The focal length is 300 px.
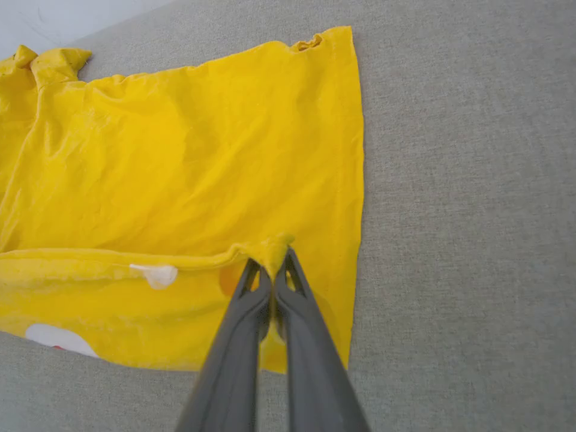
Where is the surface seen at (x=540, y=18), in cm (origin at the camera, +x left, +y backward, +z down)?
(-18.1, -20.8, -14.1)

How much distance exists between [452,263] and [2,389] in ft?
1.222

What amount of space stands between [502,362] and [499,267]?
1.90 inches

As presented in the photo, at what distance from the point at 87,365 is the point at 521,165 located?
32.7 centimetres

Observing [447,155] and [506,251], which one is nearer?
[506,251]

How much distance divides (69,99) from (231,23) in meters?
0.185

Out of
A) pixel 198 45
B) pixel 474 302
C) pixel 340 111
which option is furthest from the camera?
pixel 198 45

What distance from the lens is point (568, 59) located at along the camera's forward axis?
0.191m

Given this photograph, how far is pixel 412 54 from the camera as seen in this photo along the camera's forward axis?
0.719ft

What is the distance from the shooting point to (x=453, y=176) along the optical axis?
0.182 meters

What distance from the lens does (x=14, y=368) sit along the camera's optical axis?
235mm

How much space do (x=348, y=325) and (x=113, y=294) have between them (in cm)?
13.4

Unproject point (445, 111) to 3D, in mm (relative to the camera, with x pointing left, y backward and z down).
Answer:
(-103, -196, -68)

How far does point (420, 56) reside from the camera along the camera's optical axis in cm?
21.7

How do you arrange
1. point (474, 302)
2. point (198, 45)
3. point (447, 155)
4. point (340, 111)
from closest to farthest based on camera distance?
point (474, 302) → point (447, 155) → point (340, 111) → point (198, 45)

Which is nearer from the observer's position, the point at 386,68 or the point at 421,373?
the point at 421,373

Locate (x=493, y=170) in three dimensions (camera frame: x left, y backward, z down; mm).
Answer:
(-121, -177, -27)

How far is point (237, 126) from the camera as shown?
0.227m

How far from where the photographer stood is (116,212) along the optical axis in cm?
22.9

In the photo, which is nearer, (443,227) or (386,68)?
(443,227)

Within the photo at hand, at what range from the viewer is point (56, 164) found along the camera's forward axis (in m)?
0.261

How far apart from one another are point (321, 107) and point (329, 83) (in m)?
0.022

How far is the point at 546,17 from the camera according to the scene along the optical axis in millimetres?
207
